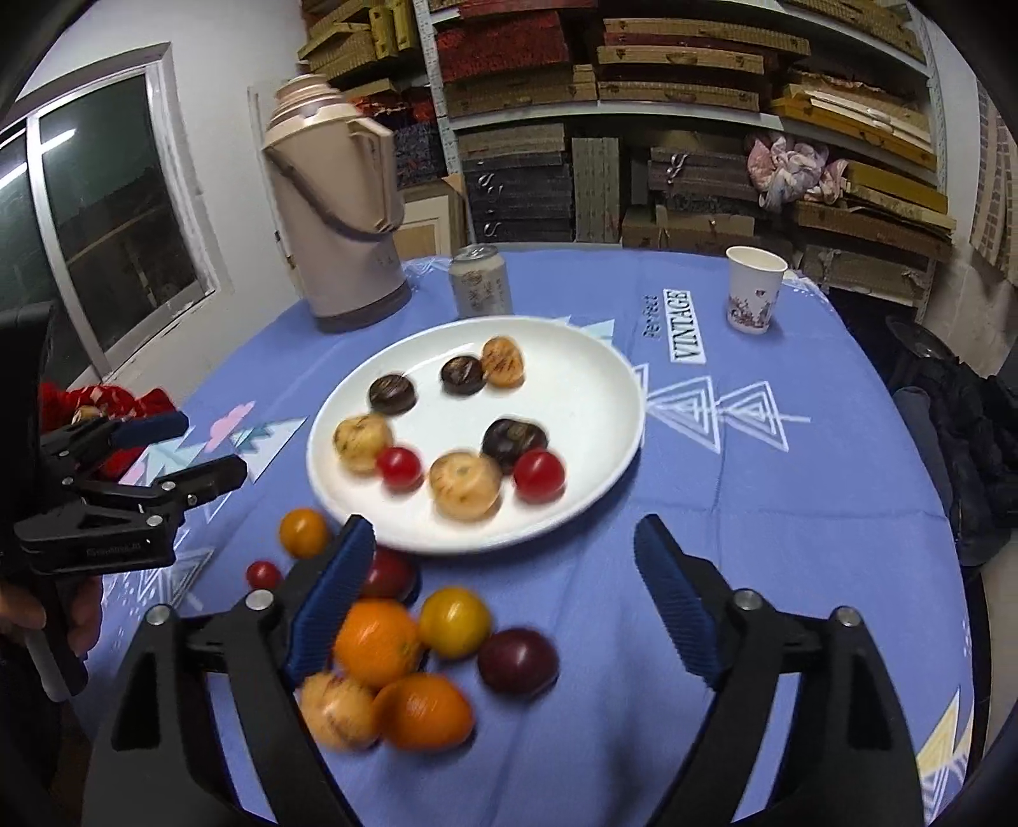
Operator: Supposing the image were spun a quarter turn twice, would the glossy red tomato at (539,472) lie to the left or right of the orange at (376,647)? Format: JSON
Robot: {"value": "left"}
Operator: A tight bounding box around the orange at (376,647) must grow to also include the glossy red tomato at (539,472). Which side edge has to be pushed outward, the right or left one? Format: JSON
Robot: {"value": "right"}
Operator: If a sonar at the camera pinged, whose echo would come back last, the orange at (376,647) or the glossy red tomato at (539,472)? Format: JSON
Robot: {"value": "the glossy red tomato"}
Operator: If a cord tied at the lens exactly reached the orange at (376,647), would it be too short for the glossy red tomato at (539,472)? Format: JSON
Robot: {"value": "yes"}
